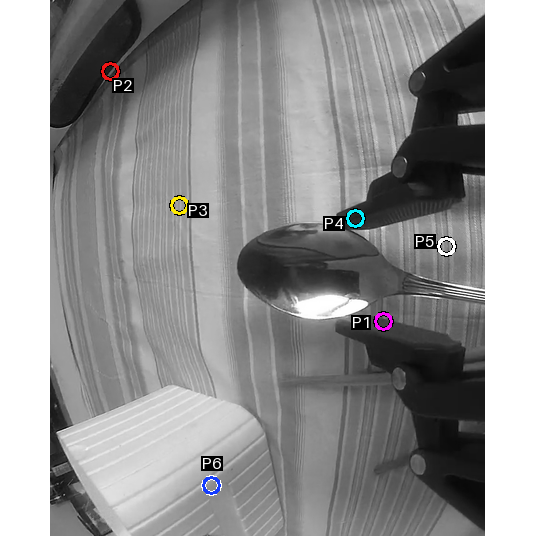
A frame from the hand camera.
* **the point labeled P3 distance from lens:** 0.209 meters
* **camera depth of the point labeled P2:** 0.247 meters
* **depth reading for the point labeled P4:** 0.104 meters
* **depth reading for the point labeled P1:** 0.099 meters
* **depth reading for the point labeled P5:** 0.116 meters
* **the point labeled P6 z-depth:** 0.143 meters
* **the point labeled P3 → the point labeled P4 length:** 0.147 meters
